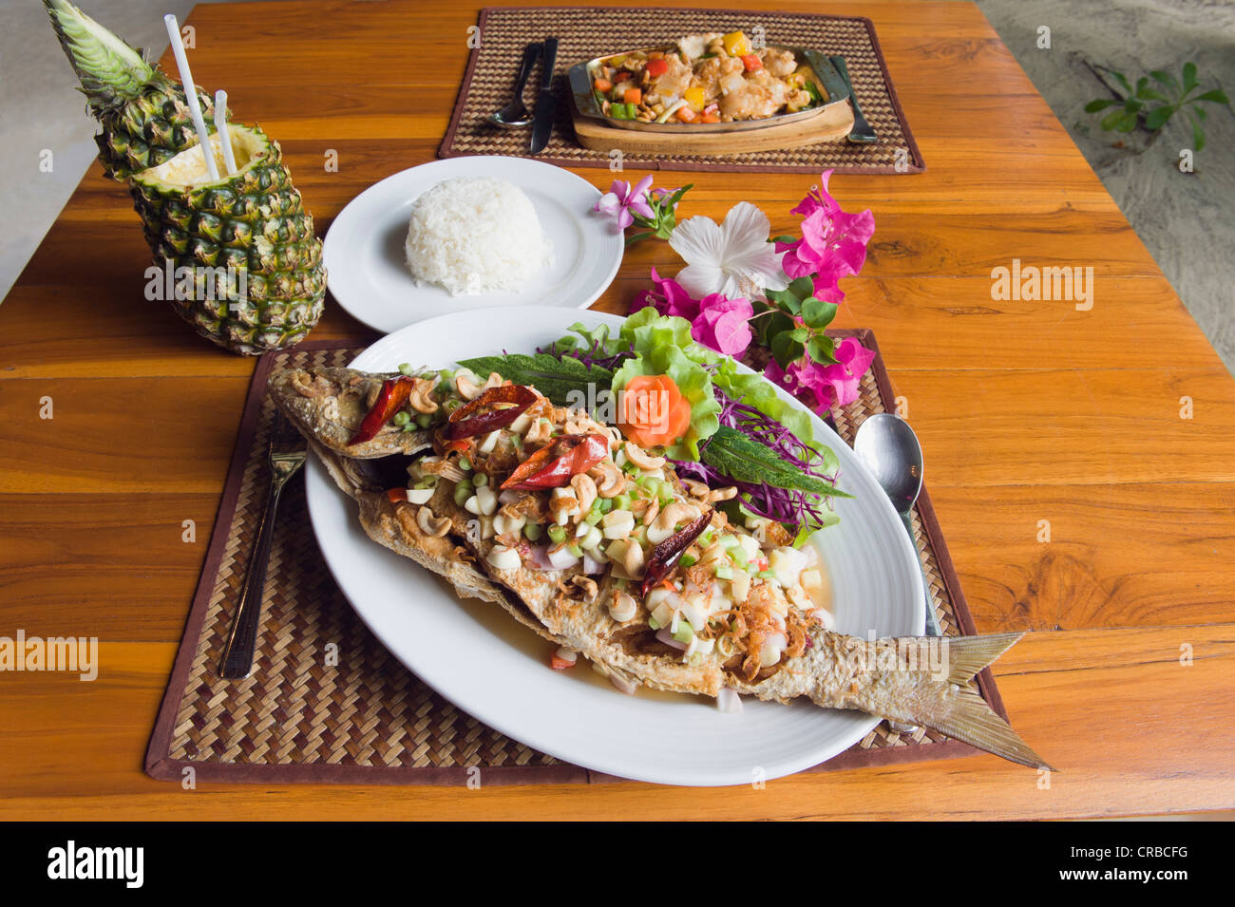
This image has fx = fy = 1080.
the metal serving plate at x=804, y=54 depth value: 95 centimetres
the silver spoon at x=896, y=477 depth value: 68 centimetres
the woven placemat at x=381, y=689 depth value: 59 centimetres
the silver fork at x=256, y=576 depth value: 62 centimetres
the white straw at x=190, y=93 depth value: 62 centimetres
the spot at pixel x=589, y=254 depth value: 79 centimetres
